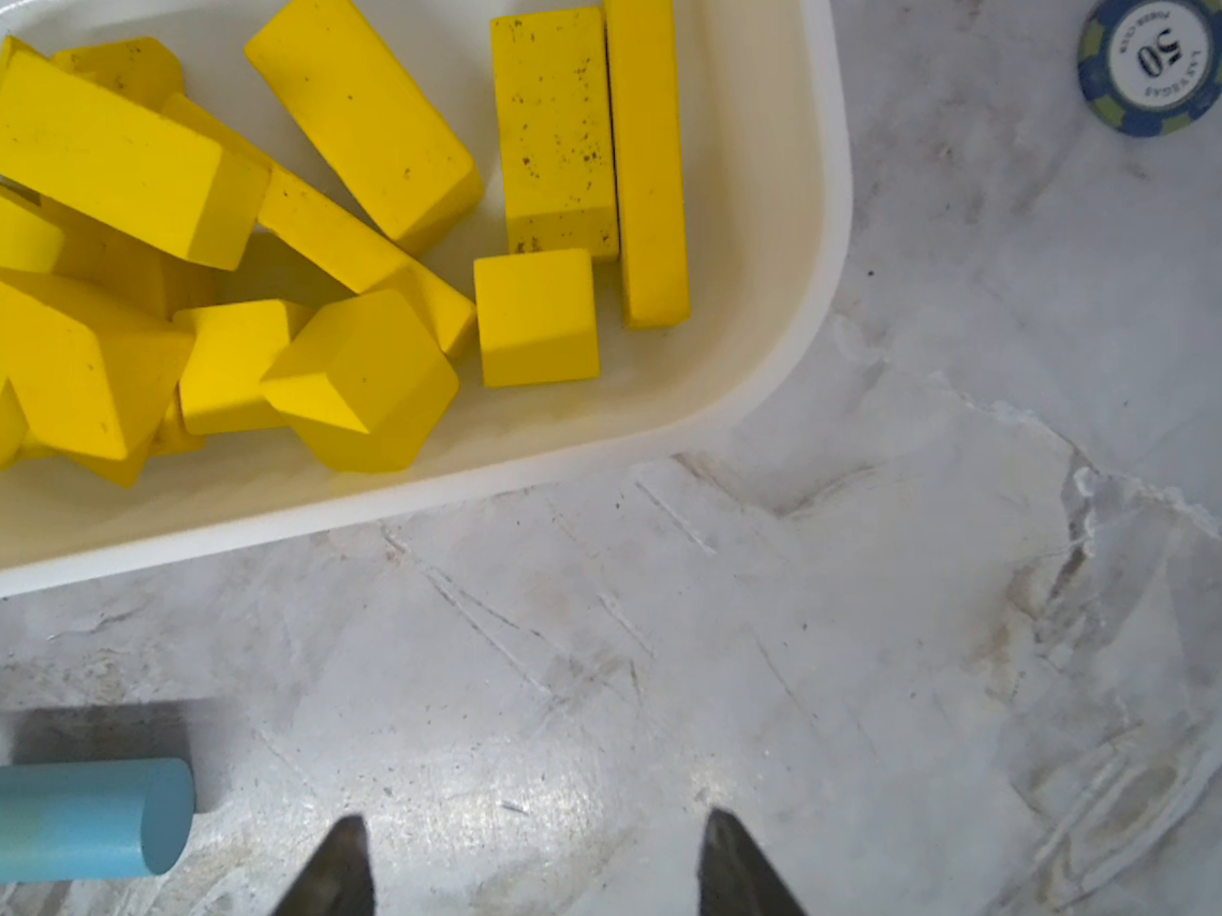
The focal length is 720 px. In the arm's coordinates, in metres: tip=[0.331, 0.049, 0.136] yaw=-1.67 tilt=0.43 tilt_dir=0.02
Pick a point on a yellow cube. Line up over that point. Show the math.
Yellow cube: pixel (363, 382)
Going straight down, the gripper lands at: (564, 608)
Error right in the image ≈ -0.044 m
Error up in the image ≈ 0.061 m
Image right, in the arm's axes = (cos(yaw), sin(yaw)) = (cos(-1.67), sin(-1.67)) = (-0.099, -0.995)
Image up, in the arm's axes = (-sin(yaw), cos(yaw)) = (0.995, -0.099)
Move = error right × image right + error up × image up = -0.044 × (-0.099, -0.995) + 0.061 × (0.995, -0.099) = (0.065, 0.038) m
Goal = tip + move = (0.331, 0.049) + (0.065, 0.038) = (0.396, 0.087) m
Length of the move = √(0.065² + 0.038²) = 0.075 m
Lined up before the move (within 0.02 m)? 0.075 ≥ 0.02, so no
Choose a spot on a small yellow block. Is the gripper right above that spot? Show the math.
Small yellow block: pixel (327, 64)
Going straight down, the gripper lands at: (564, 608)
Error right in the image ≈ -0.058 m
Error up in the image ≈ 0.135 m
Image right, in the arm's axes = (cos(yaw), sin(yaw)) = (cos(-1.67), sin(-1.67)) = (-0.099, -0.995)
Image up, in the arm's axes = (-sin(yaw), cos(yaw)) = (0.995, -0.099)
Move = error right × image right + error up × image up = -0.058 × (-0.099, -0.995) + 0.135 × (0.995, -0.099) = (0.140, 0.044) m
Goal = tip + move = (0.331, 0.049) + (0.140, 0.044) = (0.471, 0.093) m
Length of the move = √(0.140² + 0.044²) = 0.147 m
Lined up (within 0.02 m)? 0.147 ≥ 0.02, so no
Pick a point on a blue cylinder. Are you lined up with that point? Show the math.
Blue cylinder: pixel (98, 820)
Going straight down, the gripper lands at: (564, 608)
Error right in the image ≈ -0.128 m
Error up in the image ≈ -0.050 m
Image right, in the arm's axes = (cos(yaw), sin(yaw)) = (cos(-1.67), sin(-1.67)) = (-0.099, -0.995)
Image up, in the arm's axes = (-sin(yaw), cos(yaw)) = (0.995, -0.099)
Move = error right × image right + error up × image up = -0.128 × (-0.099, -0.995) + (-0.050) × (0.995, -0.099) = (-0.037, 0.132) m
Goal = tip + move = (0.331, 0.049) + (-0.037, 0.132) = (0.294, 0.181) m
Length of the move = √((-0.037)² + 0.132²) = 0.137 m
Lined up (within 0.02 m)? 0.137 ≥ 0.02, so no
